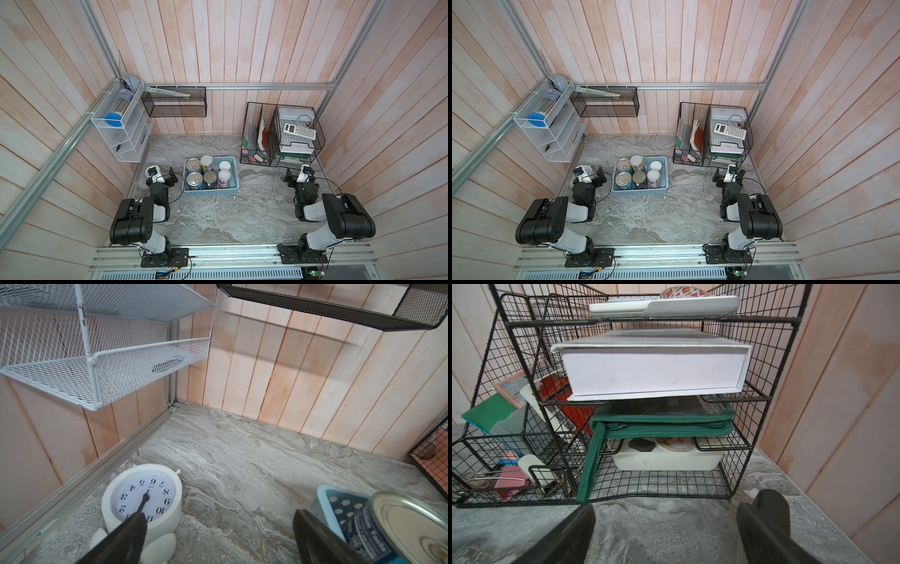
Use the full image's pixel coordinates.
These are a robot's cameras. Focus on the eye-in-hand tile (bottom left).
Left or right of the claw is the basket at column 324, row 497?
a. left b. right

b

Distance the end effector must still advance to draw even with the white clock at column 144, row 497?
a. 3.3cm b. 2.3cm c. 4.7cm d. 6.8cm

d

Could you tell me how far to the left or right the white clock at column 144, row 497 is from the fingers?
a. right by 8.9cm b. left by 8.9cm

b

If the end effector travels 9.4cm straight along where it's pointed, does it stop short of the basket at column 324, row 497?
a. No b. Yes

a

